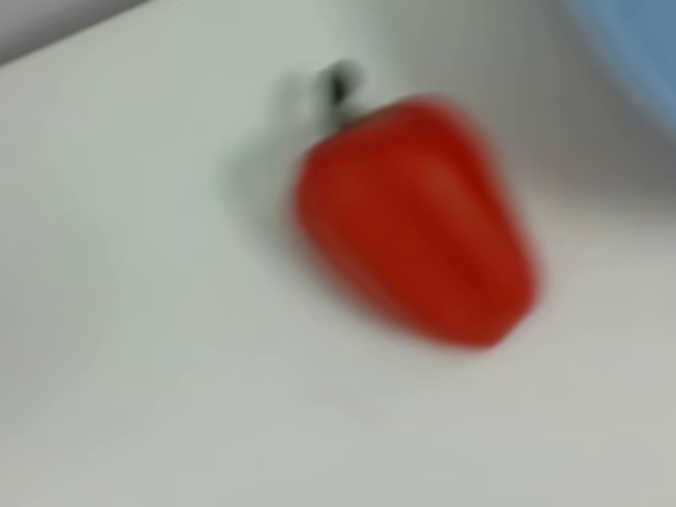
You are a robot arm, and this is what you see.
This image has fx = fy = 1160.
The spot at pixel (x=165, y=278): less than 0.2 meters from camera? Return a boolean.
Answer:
false
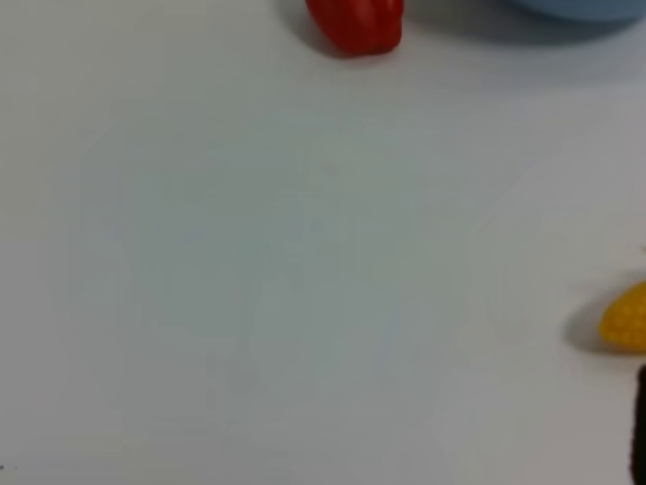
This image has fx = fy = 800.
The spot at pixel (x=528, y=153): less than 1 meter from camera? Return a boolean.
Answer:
true
